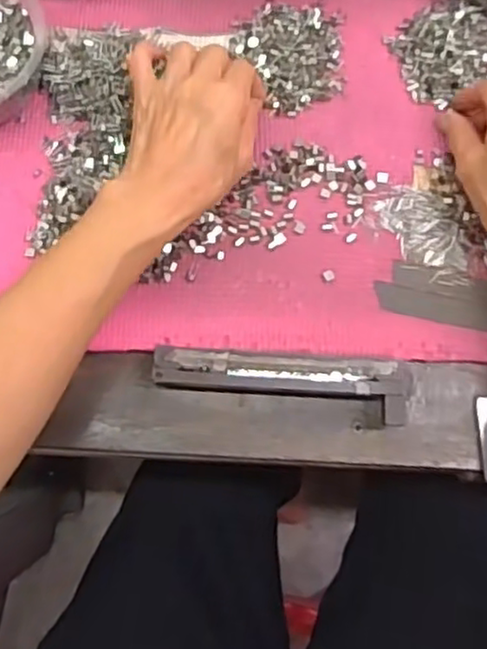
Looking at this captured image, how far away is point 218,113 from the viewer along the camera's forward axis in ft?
1.315

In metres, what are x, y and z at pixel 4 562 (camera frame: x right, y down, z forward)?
(-0.325, 0.311, 1.013)

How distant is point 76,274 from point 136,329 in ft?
0.255

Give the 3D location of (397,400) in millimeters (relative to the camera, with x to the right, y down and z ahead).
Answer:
(91, 41, 426)

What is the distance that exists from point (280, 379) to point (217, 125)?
0.157 m

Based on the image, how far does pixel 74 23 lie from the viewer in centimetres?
49.5

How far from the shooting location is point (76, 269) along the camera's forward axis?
37.5 centimetres

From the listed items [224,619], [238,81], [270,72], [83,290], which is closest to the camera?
[83,290]

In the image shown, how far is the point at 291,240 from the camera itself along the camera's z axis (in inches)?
17.96

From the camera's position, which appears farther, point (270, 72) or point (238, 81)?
point (270, 72)

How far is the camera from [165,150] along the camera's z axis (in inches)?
15.75

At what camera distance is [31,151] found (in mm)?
466

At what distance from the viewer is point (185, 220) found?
0.399 meters

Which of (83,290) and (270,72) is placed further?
(270,72)

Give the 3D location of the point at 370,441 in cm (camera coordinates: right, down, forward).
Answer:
(7.8, 6.8, 44.8)

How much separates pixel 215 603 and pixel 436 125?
1.390ft

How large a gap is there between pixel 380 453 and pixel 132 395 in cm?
15.8

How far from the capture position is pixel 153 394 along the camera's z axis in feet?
1.468

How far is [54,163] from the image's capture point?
462 mm

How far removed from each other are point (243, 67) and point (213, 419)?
225mm

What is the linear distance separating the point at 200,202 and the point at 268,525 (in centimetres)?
39.0

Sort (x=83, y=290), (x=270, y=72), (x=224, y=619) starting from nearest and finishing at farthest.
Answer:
1. (x=83, y=290)
2. (x=270, y=72)
3. (x=224, y=619)
